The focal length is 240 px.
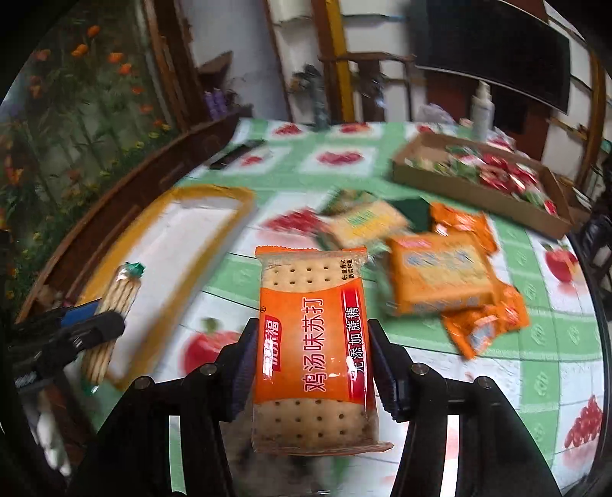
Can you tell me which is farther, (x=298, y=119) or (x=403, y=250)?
(x=298, y=119)

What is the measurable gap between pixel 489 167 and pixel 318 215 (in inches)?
13.11

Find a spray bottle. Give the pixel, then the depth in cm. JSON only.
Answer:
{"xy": [481, 111], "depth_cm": 32.3}

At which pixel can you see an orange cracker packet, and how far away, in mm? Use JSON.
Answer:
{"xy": [311, 345], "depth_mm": 99}

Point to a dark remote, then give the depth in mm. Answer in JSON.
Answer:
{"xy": [237, 153], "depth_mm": 534}

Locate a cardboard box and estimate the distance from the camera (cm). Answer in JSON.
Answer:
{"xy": [478, 192], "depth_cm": 25.1}

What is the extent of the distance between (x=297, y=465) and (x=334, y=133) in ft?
2.090

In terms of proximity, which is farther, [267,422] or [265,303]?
[265,303]

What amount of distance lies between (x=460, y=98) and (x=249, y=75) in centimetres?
151.8

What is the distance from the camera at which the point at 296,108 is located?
1.351 metres

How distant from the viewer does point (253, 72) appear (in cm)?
129.2

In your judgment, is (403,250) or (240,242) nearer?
(403,250)

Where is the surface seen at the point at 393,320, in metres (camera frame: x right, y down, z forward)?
(0.070, 0.049, 0.190)

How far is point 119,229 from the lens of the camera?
85.6 cm

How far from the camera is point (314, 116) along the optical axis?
1.769ft

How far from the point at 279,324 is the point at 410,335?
0.125 m

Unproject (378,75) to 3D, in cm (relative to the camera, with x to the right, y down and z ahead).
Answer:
(31.2, -88.5, 81.8)

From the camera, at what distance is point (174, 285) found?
10.05 inches

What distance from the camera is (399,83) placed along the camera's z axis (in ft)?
3.710

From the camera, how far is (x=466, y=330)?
0.159 meters

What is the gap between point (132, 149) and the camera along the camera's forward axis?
0.878 meters
